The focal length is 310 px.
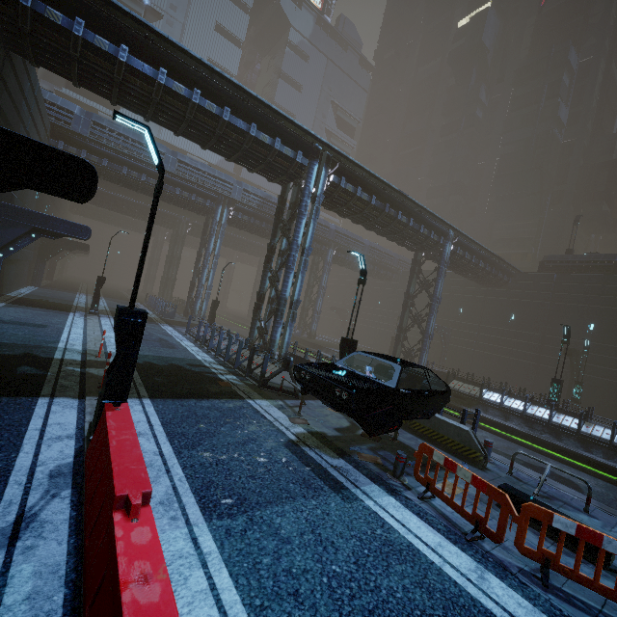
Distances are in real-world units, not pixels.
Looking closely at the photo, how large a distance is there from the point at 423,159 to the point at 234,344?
211 ft

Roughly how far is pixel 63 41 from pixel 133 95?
2426 mm

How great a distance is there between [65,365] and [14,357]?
134 cm

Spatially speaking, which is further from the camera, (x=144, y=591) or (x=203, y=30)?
(x=203, y=30)

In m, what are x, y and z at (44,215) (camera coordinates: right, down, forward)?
(-12.29, -4.34, 14.38)

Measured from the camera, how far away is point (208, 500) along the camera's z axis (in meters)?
4.70

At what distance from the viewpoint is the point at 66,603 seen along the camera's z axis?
9.49ft

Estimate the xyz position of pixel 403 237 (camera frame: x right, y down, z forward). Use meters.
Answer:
(7.18, -5.36, 23.33)

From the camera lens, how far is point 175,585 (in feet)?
10.8

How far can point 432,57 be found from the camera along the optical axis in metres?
66.1

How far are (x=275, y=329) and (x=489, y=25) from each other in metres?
68.0

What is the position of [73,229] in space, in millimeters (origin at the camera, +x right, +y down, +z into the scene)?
(-11456, -3834, 15055)

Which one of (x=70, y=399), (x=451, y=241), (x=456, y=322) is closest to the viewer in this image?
(x=70, y=399)

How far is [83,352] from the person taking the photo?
36.4ft

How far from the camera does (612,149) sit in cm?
4222

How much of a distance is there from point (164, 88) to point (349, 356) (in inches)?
512

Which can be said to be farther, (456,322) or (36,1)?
(456,322)

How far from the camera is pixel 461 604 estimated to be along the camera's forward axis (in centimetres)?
383

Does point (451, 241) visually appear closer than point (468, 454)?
No

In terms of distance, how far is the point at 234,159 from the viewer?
16.0m

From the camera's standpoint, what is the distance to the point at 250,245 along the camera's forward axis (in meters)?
47.4

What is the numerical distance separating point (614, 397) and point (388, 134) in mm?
69091

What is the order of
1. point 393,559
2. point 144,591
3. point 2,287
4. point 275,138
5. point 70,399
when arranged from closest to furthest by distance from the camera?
point 144,591
point 393,559
point 70,399
point 275,138
point 2,287
